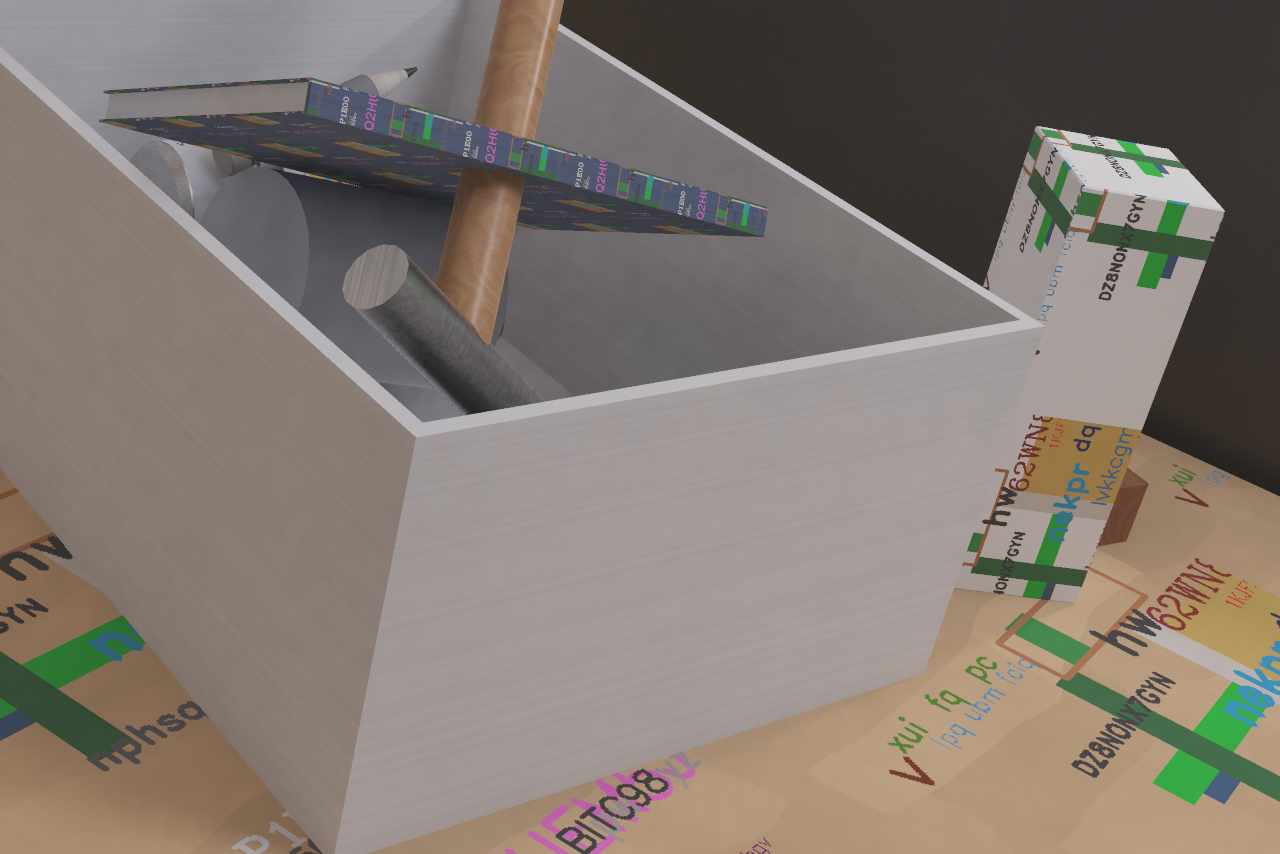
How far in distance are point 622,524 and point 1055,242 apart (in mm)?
281

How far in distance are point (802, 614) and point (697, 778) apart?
0.251ft

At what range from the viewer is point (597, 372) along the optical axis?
1.031 metres

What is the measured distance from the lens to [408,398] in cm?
100.7

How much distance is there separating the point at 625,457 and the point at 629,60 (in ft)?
2.125

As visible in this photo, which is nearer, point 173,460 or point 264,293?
point 264,293

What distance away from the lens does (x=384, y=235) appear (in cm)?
86.7

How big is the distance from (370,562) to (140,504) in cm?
15.8

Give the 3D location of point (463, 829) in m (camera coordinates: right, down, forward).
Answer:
(-0.063, 0.144, 0.741)

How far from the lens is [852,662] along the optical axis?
857 millimetres

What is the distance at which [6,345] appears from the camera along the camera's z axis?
0.855m

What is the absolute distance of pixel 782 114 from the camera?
49.34 inches

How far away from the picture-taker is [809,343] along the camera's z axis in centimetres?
91.4

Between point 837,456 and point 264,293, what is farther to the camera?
point 837,456

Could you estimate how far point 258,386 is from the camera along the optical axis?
2.299 ft

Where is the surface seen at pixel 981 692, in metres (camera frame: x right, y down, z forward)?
(0.147, 0.115, 0.896)
